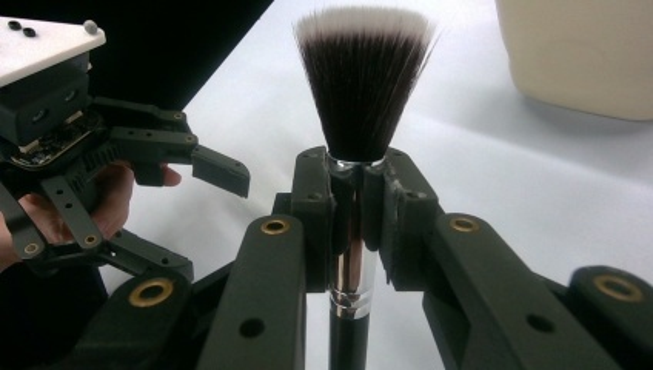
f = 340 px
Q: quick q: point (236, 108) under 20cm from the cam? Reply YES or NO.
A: NO
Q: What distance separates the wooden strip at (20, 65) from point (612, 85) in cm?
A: I'd need a view that shows the wooden strip, and this one doesn't.
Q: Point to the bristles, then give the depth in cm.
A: (365, 79), 8.6cm
